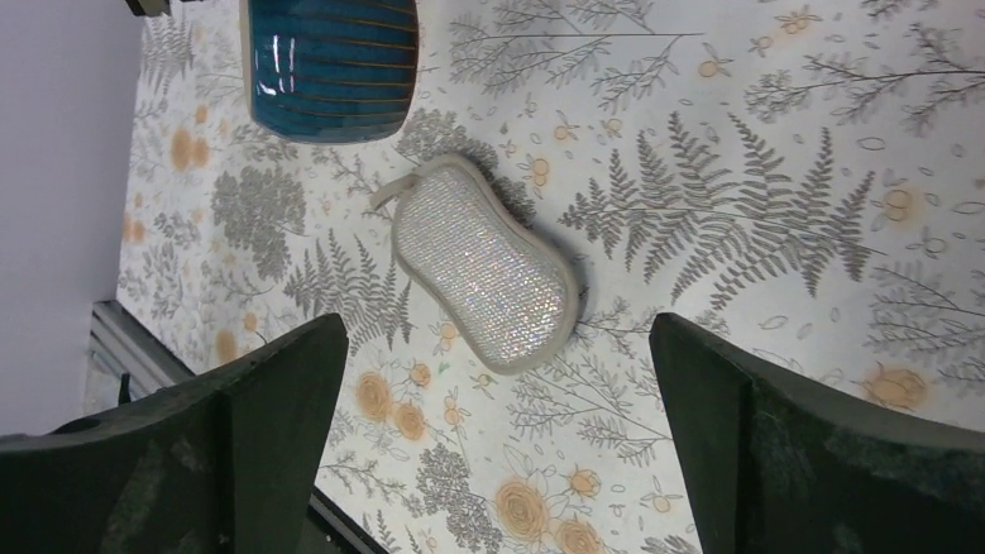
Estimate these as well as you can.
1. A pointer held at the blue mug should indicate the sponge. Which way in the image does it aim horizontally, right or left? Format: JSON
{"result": "right"}
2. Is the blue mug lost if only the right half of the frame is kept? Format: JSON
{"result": "yes"}
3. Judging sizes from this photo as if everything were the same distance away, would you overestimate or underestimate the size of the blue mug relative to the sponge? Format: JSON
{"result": "overestimate"}
